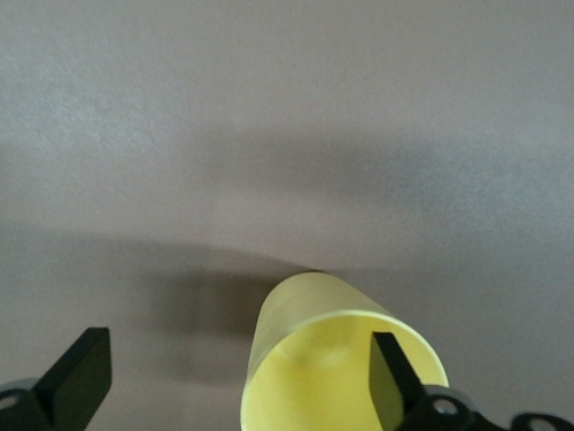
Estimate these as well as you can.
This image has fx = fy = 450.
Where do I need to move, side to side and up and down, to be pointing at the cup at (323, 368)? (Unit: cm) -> 3.9 to the right, 4.1 down
